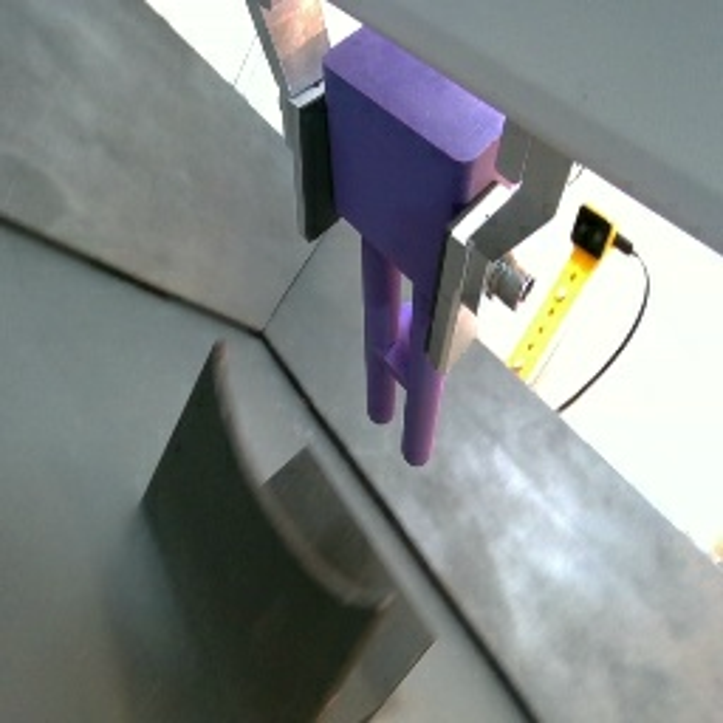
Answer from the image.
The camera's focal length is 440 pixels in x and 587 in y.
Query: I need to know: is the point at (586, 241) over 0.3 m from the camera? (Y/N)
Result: Y
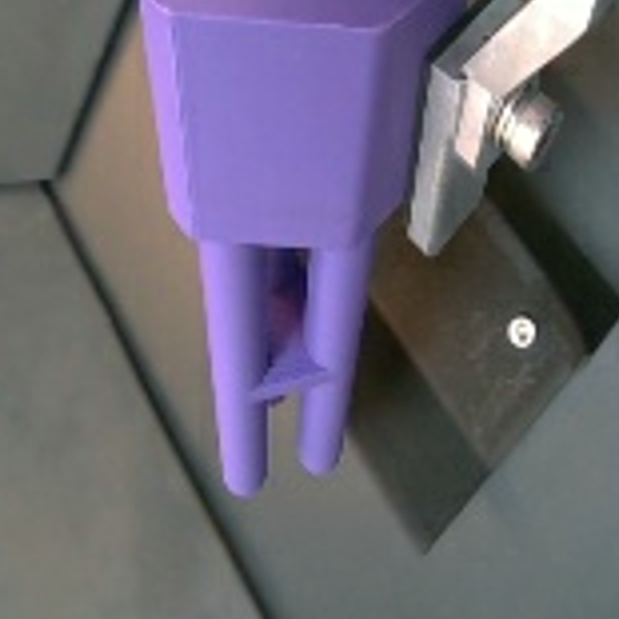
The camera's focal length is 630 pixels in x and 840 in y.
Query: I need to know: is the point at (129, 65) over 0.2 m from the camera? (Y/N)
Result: Y
